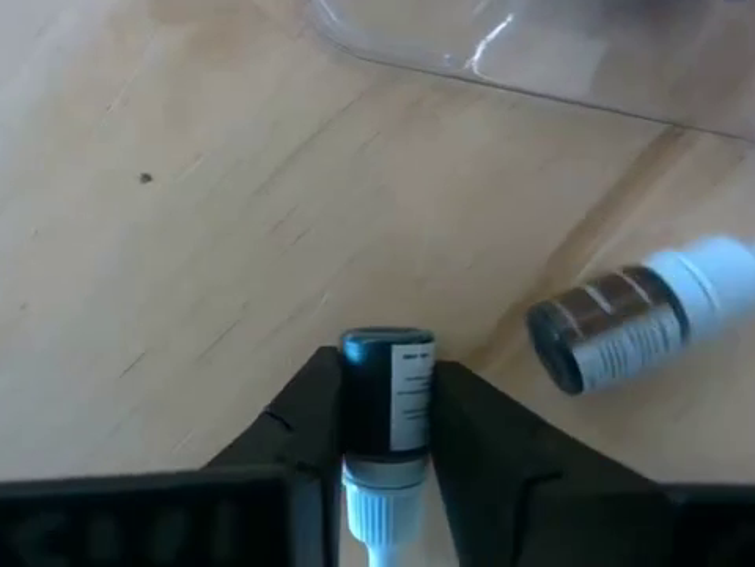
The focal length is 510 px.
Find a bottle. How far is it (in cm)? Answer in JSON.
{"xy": [623, 322], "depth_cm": 9.8}
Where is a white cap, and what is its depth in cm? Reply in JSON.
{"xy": [721, 273], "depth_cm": 10.1}
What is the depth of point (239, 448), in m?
0.065
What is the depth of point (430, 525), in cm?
10.9
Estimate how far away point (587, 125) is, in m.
0.109
